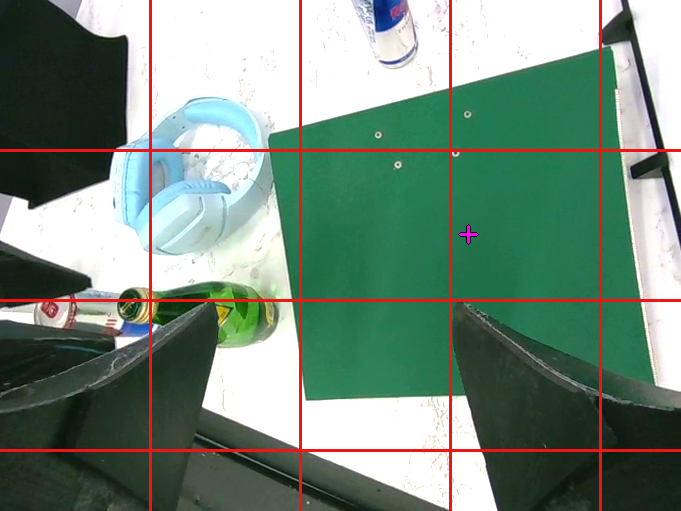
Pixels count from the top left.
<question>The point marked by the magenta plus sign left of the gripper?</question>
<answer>No</answer>
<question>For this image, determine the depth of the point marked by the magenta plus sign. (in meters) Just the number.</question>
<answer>0.38</answer>
